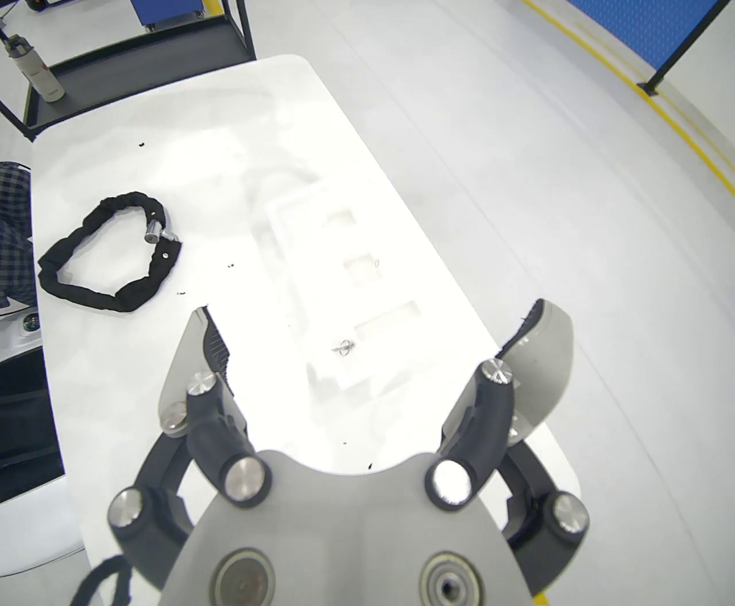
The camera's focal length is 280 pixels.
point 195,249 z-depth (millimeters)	426
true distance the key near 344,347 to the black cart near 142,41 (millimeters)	1352
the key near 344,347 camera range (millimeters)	355
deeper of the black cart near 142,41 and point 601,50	point 601,50
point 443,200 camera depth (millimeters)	1240
